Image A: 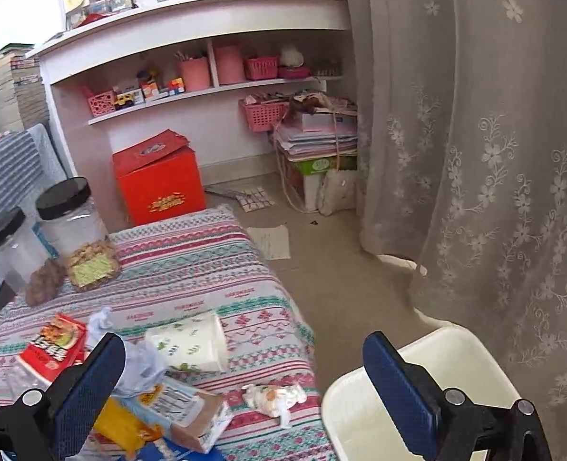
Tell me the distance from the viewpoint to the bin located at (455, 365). The bin located at (455, 365) sits about 32 centimeters away.
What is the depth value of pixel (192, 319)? About 29 centimeters from the camera.
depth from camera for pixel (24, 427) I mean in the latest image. About 4 centimeters from the camera.
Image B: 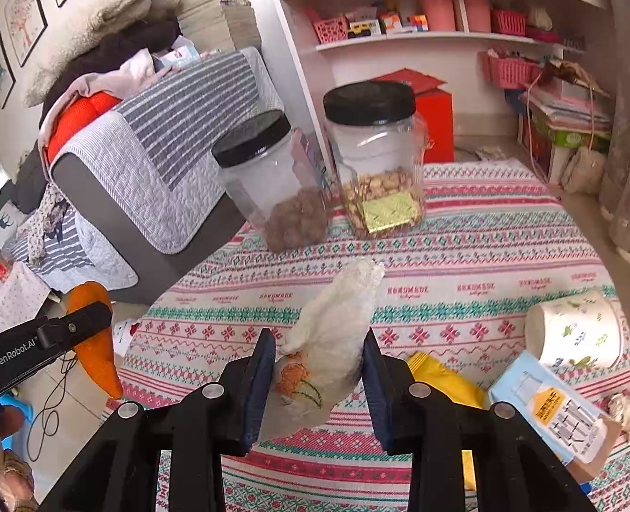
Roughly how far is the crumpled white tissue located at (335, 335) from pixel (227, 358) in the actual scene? It comes to 21 centimeters.
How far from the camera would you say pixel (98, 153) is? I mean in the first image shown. Around 90 centimeters.
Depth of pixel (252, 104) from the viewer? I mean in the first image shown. I'd say 105 centimeters.
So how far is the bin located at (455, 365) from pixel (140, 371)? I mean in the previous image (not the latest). Estimated: 39 centimeters.
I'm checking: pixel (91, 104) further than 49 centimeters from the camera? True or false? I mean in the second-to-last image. true
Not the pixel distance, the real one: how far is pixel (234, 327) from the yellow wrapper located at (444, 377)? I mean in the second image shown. The distance is about 22 centimeters.
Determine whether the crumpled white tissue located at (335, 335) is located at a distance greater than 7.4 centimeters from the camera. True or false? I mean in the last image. true
